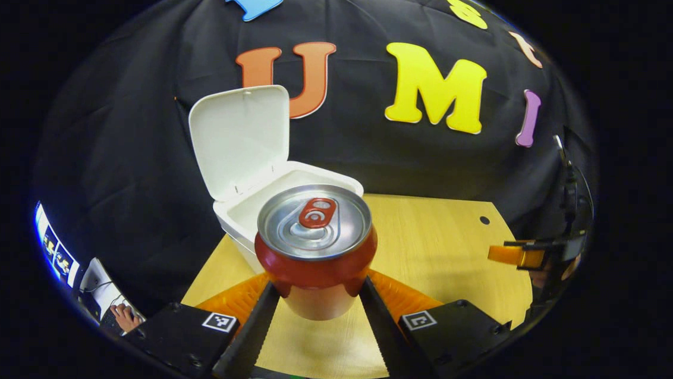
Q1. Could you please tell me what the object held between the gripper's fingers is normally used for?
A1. It is normally used for holding a drink.

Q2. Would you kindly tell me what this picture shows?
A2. It shows a gripper holding a drink can in front of an open white bin on a wooden table, with bright letters on a dark backdrop.

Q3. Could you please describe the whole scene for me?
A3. A gripper with orange fingers is holding a red can with a silver top above a light wooden table. Behind the can is a white container with its lid open, and colourful letters are attached to a black cloth backdrop. Another orange-tipped device and part of a person's hand can be seen towards the sides.

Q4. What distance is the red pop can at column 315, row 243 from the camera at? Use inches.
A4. 2.8 inches

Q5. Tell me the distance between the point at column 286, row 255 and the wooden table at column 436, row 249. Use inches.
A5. 22.3 inches

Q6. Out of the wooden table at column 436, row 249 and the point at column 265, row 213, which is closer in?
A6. The point at column 265, row 213

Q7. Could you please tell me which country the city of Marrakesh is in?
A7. Marrakesh is in Morocco.

